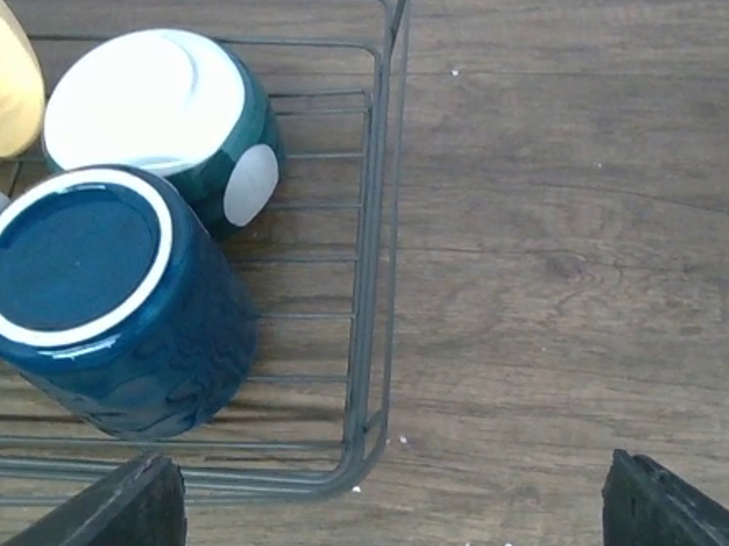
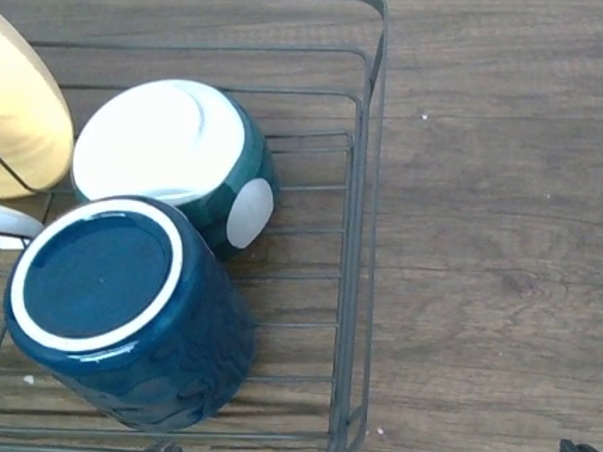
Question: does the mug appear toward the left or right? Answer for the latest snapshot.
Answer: left

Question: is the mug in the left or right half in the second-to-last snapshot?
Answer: left

